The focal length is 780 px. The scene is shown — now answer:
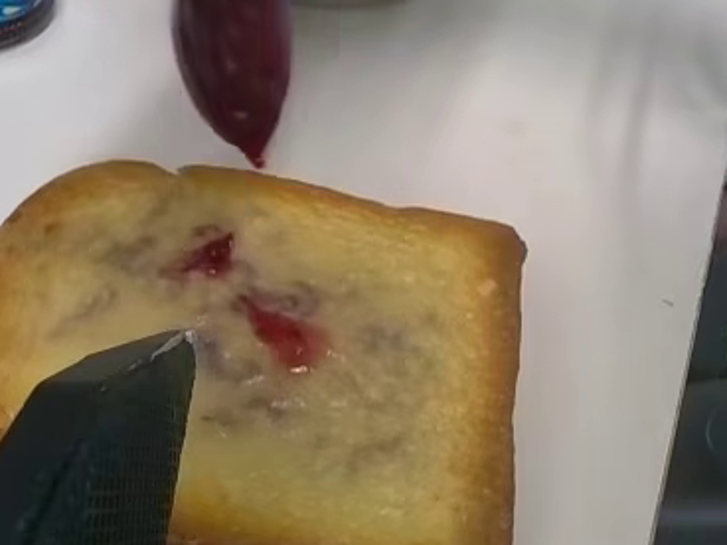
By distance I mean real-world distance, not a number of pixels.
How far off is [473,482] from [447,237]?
7.3 cm

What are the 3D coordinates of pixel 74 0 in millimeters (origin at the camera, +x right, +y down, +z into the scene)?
(-105, -99, 291)

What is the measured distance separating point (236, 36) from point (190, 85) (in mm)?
15

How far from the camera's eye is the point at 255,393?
0.609 feet

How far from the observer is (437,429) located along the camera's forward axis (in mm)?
187

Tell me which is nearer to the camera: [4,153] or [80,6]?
[4,153]

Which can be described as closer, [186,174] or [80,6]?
[186,174]

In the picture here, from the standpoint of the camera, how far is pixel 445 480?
179 millimetres

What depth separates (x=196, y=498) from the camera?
169 mm

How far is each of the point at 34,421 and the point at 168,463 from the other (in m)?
0.023

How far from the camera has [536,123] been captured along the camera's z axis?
0.956ft

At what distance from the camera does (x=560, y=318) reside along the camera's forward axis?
23.6 centimetres

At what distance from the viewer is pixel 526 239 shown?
25.4 centimetres

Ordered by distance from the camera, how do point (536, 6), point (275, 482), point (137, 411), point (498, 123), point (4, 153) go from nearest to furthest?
point (137, 411) → point (275, 482) → point (4, 153) → point (498, 123) → point (536, 6)

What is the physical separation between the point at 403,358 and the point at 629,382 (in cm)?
7.3

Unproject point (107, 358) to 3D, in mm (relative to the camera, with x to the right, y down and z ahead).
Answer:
(-29, 10, 92)

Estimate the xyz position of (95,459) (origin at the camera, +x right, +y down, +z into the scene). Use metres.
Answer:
(-0.024, 0.017, 0.072)

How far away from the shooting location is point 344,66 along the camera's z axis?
0.963 ft

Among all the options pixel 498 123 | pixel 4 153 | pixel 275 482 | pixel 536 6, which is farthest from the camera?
pixel 536 6

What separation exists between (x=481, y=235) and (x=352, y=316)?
0.161ft

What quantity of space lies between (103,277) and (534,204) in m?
0.140

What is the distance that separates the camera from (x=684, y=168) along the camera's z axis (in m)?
0.289

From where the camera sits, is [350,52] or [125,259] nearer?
[125,259]
